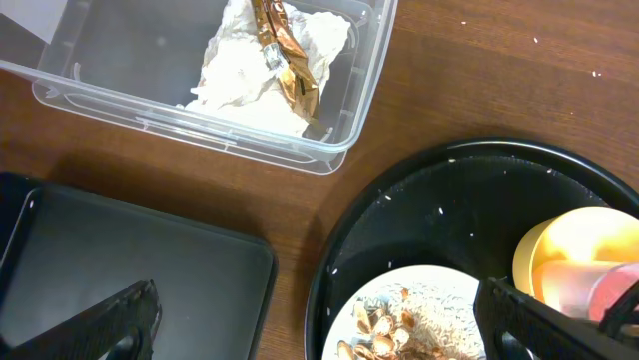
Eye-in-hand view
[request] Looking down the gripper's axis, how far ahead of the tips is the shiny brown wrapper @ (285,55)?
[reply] 9.7in.
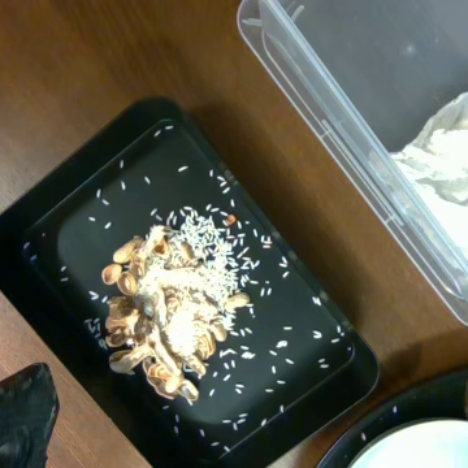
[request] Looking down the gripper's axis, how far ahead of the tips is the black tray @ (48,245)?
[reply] 9.0in.
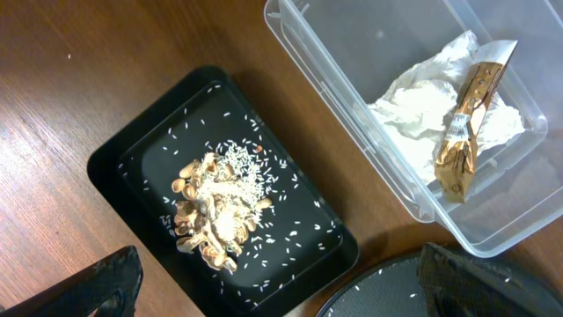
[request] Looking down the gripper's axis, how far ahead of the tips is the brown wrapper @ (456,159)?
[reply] 7.9in.
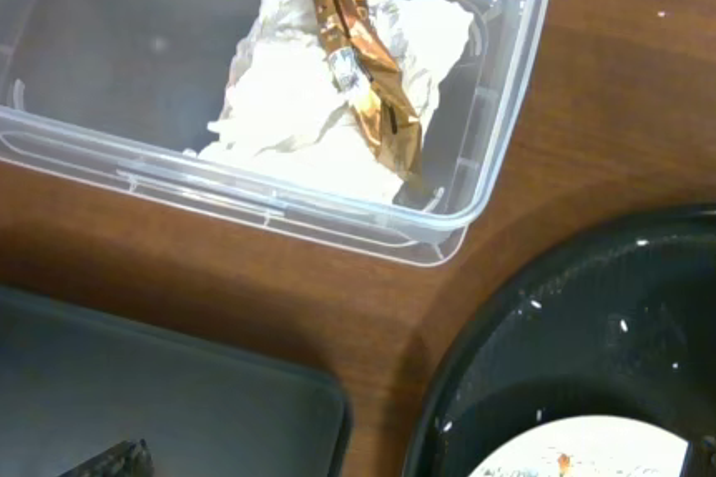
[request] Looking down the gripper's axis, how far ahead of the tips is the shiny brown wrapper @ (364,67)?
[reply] 9.7in.
